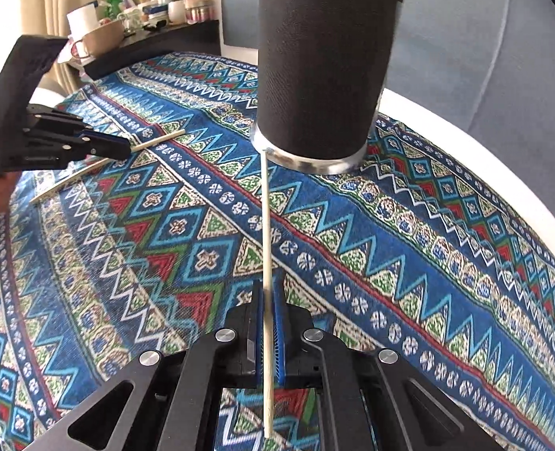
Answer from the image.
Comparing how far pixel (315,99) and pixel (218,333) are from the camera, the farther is pixel (315,99).
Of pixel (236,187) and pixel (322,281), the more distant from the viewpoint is pixel (236,187).
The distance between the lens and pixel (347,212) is 17.3 centimetres.
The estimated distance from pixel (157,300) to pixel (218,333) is 7.2 centimetres.
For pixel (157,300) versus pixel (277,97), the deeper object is pixel (277,97).
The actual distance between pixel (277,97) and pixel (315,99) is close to 3.2 centimetres.
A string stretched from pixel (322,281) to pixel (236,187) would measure 9.5 centimetres.
